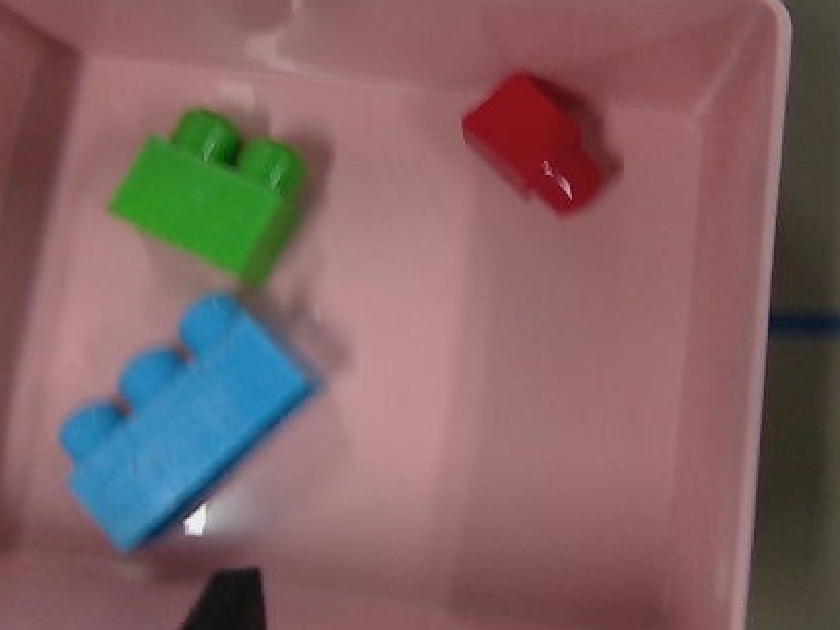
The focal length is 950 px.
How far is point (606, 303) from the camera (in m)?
0.400
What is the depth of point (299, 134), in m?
0.424
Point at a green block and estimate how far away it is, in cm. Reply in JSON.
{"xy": [208, 192], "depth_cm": 39.1}
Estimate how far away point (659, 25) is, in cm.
34.1
